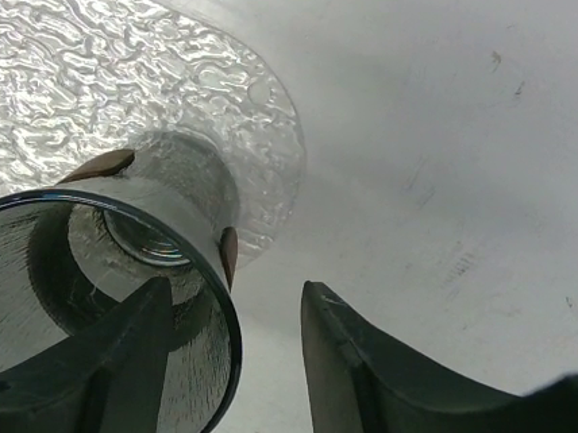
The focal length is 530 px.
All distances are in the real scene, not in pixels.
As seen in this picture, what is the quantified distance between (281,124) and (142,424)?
145 mm

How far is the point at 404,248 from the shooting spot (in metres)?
0.24

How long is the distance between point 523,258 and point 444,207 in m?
0.04

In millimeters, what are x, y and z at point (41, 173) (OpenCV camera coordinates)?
(-110, -19, 227)

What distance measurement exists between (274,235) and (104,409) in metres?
0.17

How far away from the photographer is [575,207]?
23.9 centimetres

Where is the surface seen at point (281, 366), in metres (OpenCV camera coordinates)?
(-0.004, 0.076, 0.267)

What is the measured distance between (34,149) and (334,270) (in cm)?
14.4

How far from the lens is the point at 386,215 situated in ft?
0.78

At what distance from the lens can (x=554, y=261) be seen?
0.817 ft

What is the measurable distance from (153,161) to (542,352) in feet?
0.68

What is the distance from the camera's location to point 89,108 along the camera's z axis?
0.713 feet

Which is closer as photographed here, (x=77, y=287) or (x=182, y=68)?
(x=77, y=287)

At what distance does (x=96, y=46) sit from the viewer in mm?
208

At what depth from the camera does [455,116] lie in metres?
0.22

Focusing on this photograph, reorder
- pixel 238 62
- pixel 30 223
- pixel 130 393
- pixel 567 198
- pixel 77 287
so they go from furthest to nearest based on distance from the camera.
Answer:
pixel 567 198, pixel 238 62, pixel 77 287, pixel 30 223, pixel 130 393

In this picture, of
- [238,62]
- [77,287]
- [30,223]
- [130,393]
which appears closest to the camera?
[130,393]

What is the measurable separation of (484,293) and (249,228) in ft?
0.37

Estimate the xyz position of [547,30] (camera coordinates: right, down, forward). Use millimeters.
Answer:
(99, -71, 212)

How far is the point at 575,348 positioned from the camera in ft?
0.88

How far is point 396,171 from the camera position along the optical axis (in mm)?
232

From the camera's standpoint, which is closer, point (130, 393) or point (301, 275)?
point (130, 393)

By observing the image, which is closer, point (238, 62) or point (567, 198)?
point (238, 62)
